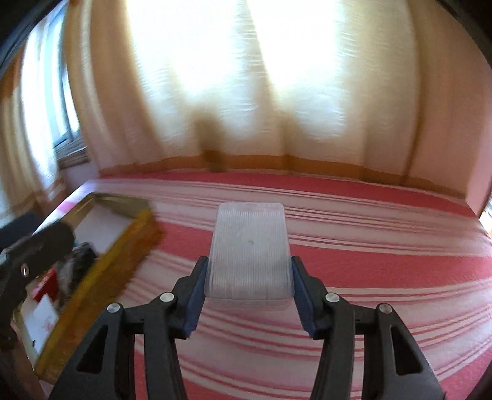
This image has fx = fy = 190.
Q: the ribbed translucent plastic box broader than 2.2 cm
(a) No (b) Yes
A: (b)
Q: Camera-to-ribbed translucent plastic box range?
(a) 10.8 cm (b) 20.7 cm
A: (a)
